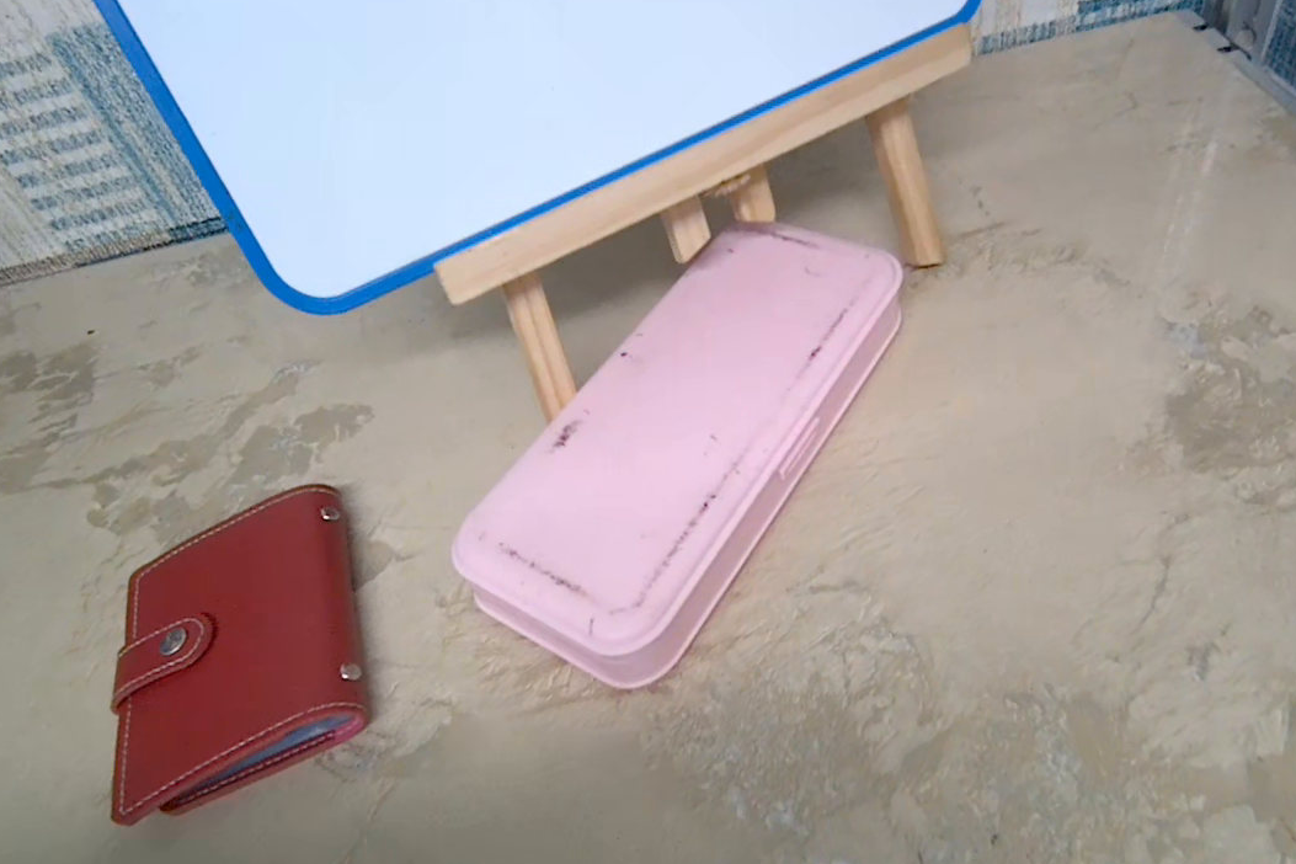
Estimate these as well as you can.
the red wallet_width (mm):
86
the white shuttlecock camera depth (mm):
no white shuttlecock in view
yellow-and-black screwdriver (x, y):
not in this picture
